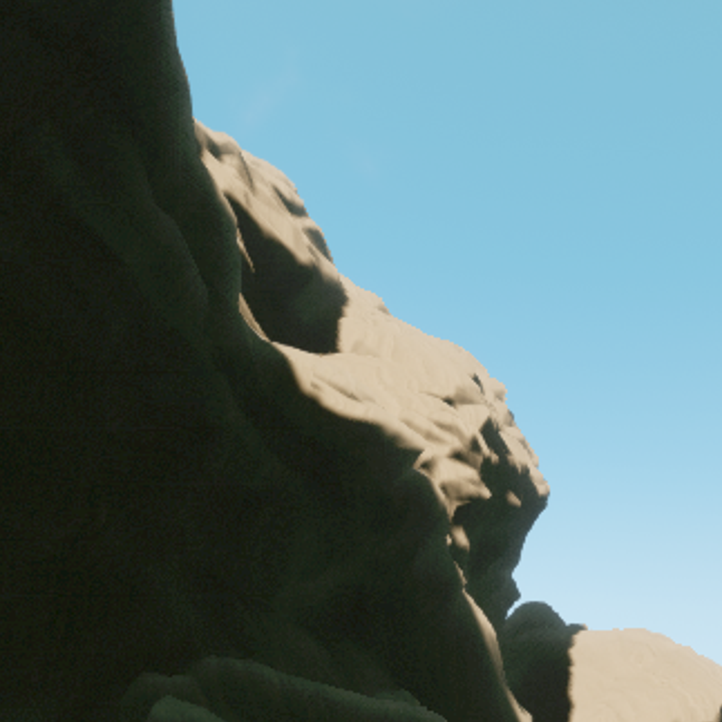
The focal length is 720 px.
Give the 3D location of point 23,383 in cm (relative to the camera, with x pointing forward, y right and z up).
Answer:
(1784, -802, -55)

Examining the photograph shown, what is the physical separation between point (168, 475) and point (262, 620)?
597 cm

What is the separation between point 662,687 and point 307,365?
32587mm

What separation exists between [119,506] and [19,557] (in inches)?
125

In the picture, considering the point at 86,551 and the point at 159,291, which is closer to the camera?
the point at 86,551

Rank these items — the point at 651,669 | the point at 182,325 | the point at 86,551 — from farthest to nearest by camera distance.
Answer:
the point at 651,669, the point at 182,325, the point at 86,551

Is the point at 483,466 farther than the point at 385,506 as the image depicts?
Yes

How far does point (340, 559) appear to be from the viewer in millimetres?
30344

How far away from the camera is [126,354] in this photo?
21.1 metres

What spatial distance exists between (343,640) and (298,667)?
223 inches

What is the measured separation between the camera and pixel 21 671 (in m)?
15.6

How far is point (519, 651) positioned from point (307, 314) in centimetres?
3017

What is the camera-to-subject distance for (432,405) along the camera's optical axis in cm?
4595

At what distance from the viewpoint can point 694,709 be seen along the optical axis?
140 feet

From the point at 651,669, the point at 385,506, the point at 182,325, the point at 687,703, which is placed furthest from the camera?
the point at 651,669

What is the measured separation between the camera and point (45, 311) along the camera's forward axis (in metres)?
18.7

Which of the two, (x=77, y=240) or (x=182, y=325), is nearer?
(x=77, y=240)

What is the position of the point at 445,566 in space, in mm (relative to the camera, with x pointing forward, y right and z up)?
(35495, 4354, -10312)

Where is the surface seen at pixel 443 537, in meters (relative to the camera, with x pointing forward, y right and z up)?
(34.67, 4.14, -8.65)

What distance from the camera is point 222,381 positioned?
2316 centimetres

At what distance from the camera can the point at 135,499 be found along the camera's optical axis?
2050 cm

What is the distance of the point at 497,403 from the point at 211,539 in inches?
1784

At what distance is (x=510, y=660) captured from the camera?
169 feet
